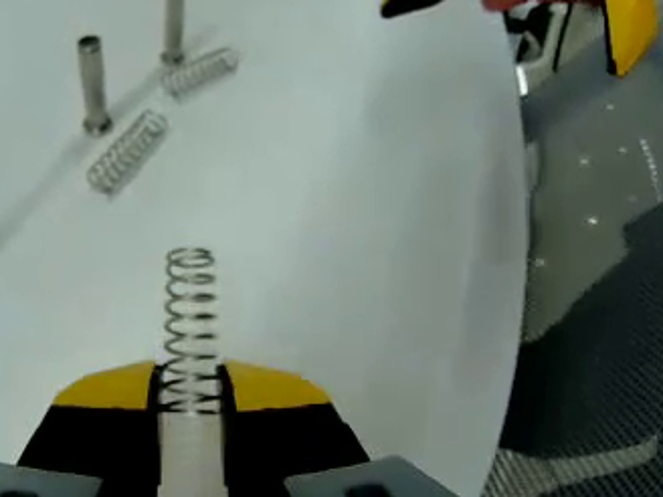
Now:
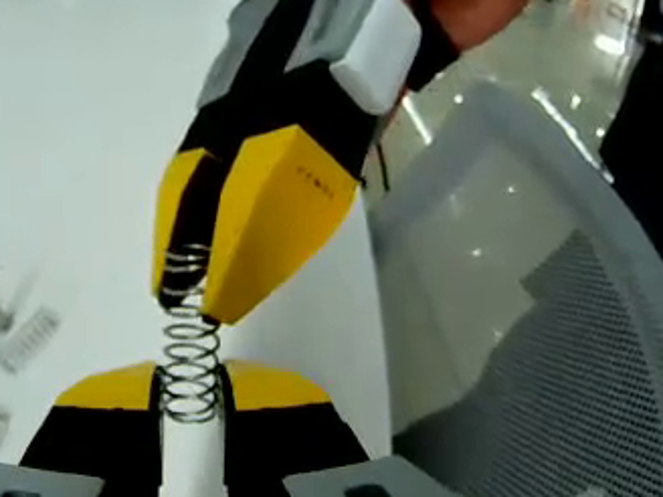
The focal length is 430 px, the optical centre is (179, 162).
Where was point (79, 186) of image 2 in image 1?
out of view
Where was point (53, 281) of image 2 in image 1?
[232, 43]
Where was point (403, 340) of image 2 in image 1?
[537, 211]
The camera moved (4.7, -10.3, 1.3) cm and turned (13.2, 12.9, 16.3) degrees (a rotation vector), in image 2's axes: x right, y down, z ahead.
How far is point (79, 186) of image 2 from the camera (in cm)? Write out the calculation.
Match in image 1: out of view, so can't triangulate
Depth: about 39.3 cm
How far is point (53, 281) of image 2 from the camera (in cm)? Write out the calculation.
Match in image 1: (232, 43)
Lens distortion: too large to triangulate
Depth: about 30.3 cm
